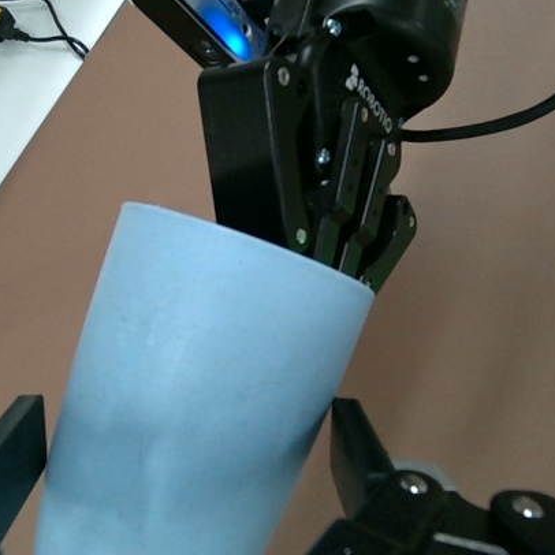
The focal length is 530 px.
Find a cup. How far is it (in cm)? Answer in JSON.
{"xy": [187, 379], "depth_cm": 12.4}
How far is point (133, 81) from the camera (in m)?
0.708
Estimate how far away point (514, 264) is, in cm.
54.2
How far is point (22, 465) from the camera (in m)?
0.137
